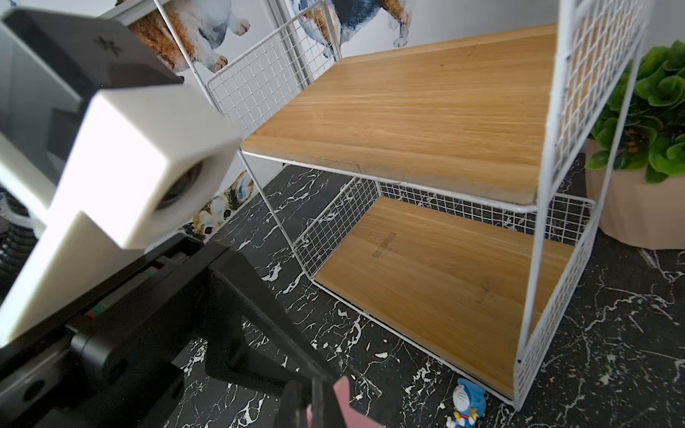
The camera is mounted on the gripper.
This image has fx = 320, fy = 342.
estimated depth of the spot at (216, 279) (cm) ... 12.5
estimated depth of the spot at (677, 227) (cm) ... 34.2
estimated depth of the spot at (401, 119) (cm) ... 25.6
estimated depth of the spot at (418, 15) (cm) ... 56.6
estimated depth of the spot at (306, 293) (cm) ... 49.8
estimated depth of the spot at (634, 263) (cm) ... 37.7
